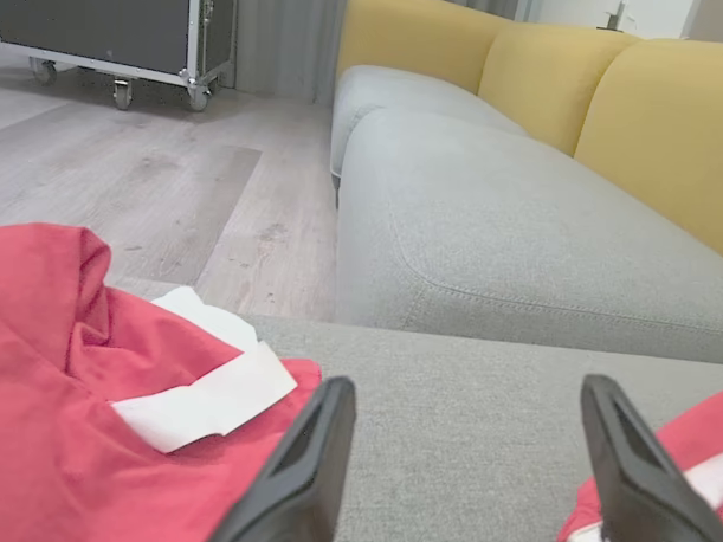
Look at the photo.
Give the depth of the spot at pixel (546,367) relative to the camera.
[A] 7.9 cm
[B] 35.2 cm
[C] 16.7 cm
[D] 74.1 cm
[B]
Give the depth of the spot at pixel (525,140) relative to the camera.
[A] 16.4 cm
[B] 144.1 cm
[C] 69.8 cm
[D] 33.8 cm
[B]
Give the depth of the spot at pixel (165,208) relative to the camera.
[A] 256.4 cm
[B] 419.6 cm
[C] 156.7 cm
[C]
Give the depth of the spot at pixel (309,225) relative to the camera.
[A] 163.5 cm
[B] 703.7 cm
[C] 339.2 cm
[A]
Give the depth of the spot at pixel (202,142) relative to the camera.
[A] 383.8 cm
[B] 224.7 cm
[B]
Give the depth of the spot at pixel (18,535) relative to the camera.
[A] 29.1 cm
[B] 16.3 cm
[B]
